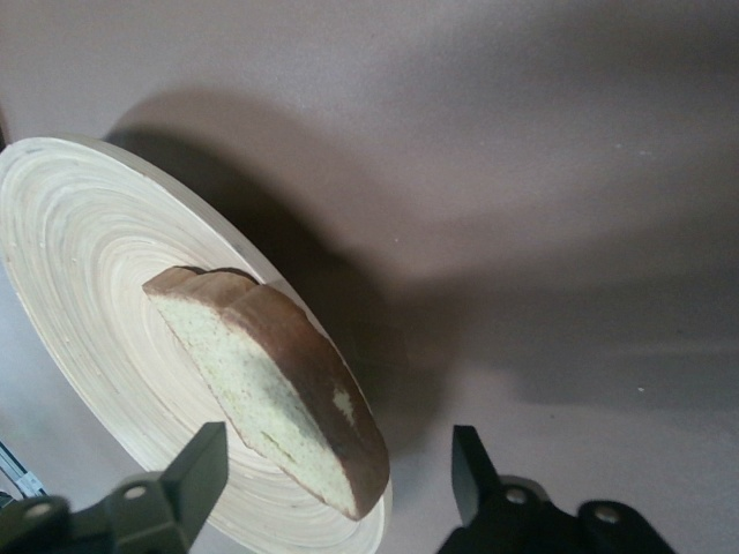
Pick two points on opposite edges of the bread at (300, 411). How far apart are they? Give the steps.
Actual span ≈ 11.6 cm
Endpoints: (208, 271), (367, 513)
Span in the image = √((367 − 208)² + (513 − 271)²) = 290 px
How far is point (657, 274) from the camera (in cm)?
13.5
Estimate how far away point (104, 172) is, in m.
0.19
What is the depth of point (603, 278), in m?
0.14
